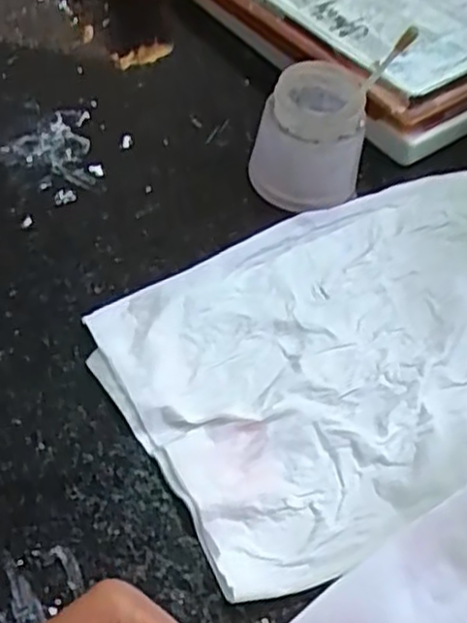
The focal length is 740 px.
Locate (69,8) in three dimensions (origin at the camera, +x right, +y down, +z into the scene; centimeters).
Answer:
(-7.6, -14.0, 34.3)

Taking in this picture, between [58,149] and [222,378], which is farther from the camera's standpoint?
[58,149]

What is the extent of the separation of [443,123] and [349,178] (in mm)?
52

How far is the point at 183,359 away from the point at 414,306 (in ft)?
0.266

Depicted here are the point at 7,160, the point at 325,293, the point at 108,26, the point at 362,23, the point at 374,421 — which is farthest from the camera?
the point at 108,26

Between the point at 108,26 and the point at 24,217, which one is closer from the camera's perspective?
the point at 24,217

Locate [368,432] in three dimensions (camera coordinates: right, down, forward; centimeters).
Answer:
(4.0, 3.6, 21.7)

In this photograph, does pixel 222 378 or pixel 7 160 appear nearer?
pixel 222 378

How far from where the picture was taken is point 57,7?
0.344m

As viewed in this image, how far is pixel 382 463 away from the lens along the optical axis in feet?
0.694

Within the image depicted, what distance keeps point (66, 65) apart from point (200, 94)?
0.196ft

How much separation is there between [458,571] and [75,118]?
21.5cm

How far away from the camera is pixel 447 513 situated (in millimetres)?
177

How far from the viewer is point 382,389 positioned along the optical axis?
22.6 cm

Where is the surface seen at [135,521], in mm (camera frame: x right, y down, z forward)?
(-26, 56, 194)

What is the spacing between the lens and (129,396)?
0.210 m

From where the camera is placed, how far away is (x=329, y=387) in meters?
0.225

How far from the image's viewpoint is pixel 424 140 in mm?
290

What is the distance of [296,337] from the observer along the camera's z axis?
0.236 meters

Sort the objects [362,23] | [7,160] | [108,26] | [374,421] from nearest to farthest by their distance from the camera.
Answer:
1. [374,421]
2. [7,160]
3. [362,23]
4. [108,26]

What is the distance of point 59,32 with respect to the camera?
0.334 metres

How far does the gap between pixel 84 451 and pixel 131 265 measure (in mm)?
69

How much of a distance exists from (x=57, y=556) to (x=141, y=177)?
0.479ft
